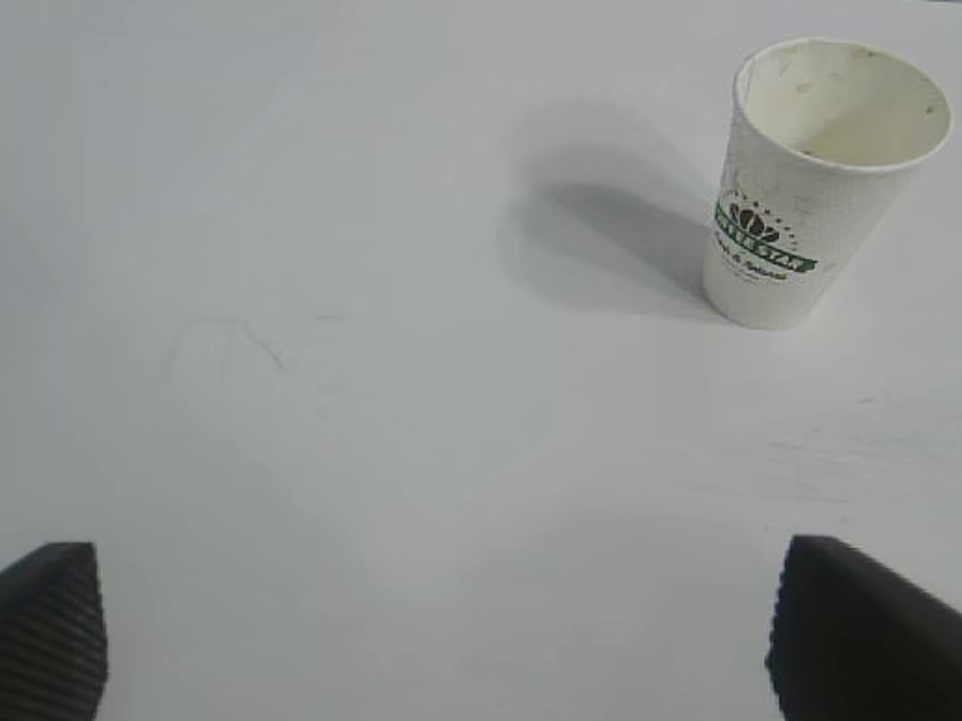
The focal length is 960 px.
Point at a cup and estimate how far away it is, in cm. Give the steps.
Location: (836, 123)
Endpoints: (733, 121), (870, 231)
Span in the image = sqrt((870 - 733)^2 + (231 - 121)^2) = 176 px
True span: about 7.7 cm
Depth = focal length * true span / span in the image = 960 * 7.7 / 176 = 42.0 cm
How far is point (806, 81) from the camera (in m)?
0.446
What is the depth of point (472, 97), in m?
0.589
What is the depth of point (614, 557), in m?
0.408
